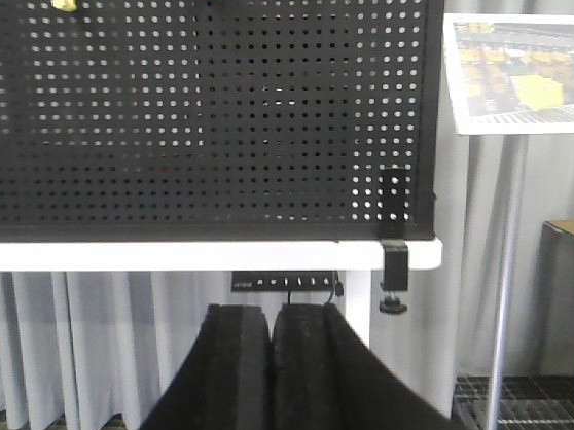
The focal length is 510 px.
The spot at pixel (36, 282): less than 2 meters from camera?
[A] Yes
[B] No
=> [A]
The spot at pixel (533, 369): less than 3 meters from camera?
[A] No
[B] Yes
=> [B]
The spot at pixel (568, 274): less than 0.75 meters from camera?
[A] No
[B] Yes
=> [A]
The spot at pixel (204, 87): less than 1 meter from camera?
[A] No
[B] Yes
=> [B]
The spot at pixel (44, 127): less than 1 meter from camera?
[A] No
[B] Yes
=> [B]
The spot at pixel (108, 44): less than 1 meter from camera?
[A] No
[B] Yes
=> [B]
How much distance lies between the spot at pixel (44, 127) and the spot at pixel (10, 330), point to point?
[A] 0.7 meters
[B] 1.1 meters
=> [B]
